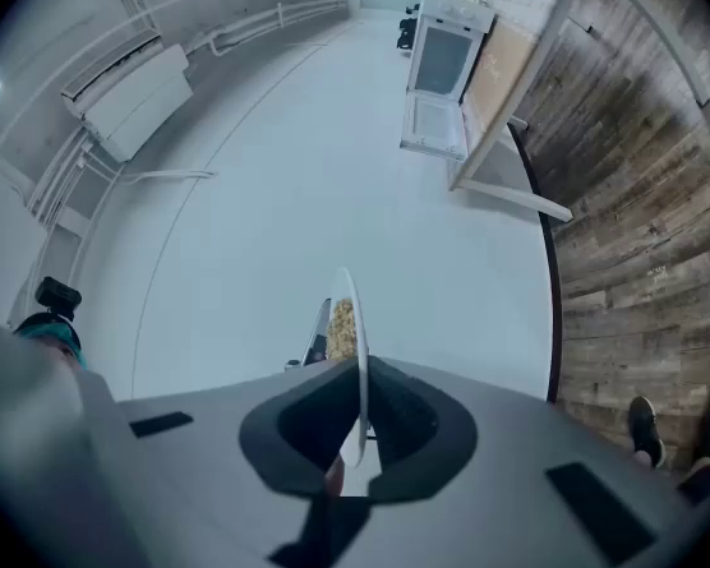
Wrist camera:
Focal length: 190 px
**Find the distance between the point at (x=443, y=120) and the camera.
A: 26 cm B: 12 cm C: 6 cm D: 56 cm**
D

**Find the distance between the point at (x=369, y=281) and the camera.
A: 333 cm B: 36 cm C: 75 cm D: 158 cm**
C

**Find the distance between the point at (x=295, y=236) and the camera.
A: 193 cm B: 51 cm C: 80 cm D: 124 cm**
C

**Find the distance between the point at (x=305, y=124) and the camera.
A: 55 cm B: 299 cm C: 171 cm D: 97 cm**
D

**Find the distance between the point at (x=405, y=253) and the camera.
A: 49 cm B: 19 cm C: 31 cm D: 77 cm**
D

**Find the distance between the point at (x=507, y=135) and the camera.
A: 172 cm B: 98 cm C: 56 cm D: 301 cm**
B

**How much distance separates the camera from the point at (x=231, y=295)?
A: 152 cm B: 74 cm C: 36 cm D: 18 cm**
B

